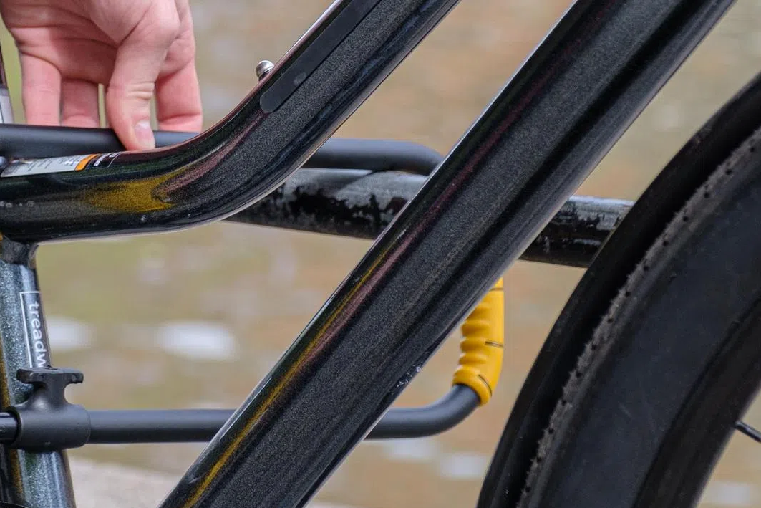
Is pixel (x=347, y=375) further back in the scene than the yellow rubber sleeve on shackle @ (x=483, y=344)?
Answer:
no
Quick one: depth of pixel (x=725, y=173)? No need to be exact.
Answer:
580 mm
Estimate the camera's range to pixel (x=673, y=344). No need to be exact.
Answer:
592 mm
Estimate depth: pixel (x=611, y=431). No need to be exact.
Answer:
602 mm
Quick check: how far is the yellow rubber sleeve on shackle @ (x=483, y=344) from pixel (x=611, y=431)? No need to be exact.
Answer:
258 mm
